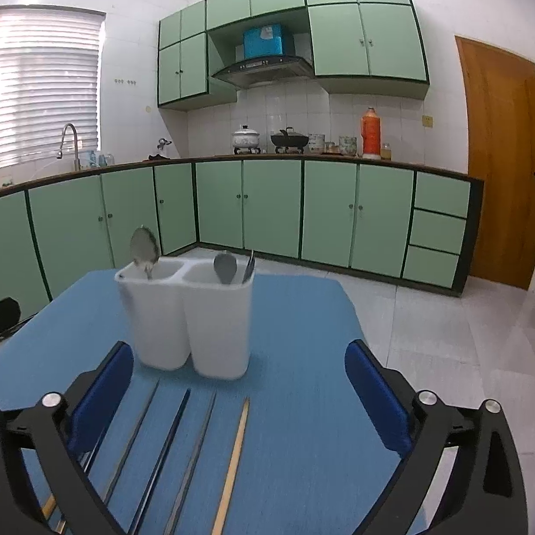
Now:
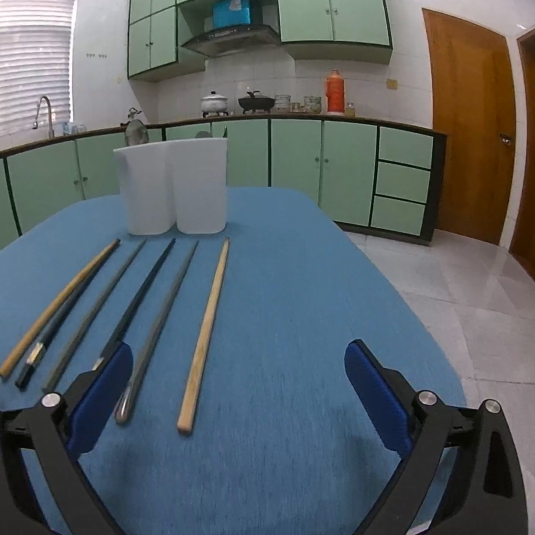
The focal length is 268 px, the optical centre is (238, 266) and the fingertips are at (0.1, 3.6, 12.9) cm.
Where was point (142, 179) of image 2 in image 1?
[150, 313]
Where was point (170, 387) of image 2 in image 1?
out of view
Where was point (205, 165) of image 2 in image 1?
[221, 309]
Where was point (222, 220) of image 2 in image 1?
[243, 362]
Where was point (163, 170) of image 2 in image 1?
[174, 306]
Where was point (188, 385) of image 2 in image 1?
out of view
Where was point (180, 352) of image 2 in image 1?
out of view
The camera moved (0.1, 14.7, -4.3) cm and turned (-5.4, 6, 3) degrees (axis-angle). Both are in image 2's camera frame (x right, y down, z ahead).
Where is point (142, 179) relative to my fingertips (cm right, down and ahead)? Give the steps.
Match in image 1: (150, 313)
Lens distortion: too large to triangulate
Estimated depth ≈ 31.3 cm
Right of the camera ≈ -12.3 cm
Down from the camera ≈ -11.1 cm
From the fingertips = (right, down, depth) - fingertips = (-12.3, -11.1, 31.3) - (0.1, 3.6, 12.9) = (-12.4, -14.7, 18.4) cm
Between the fingers? no
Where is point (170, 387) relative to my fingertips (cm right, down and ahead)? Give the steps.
Match in image 1: out of view, so can't triangulate
Estimated depth ≈ 13.9 cm
Right of the camera ≈ -3.9 cm
Down from the camera ≈ 6.9 cm
From the fingertips = (right, down, depth) - fingertips = (-3.9, 6.9, 13.9) - (0.1, 3.6, 12.9) = (-4.0, 3.3, 1.0) cm
Between the fingers? no
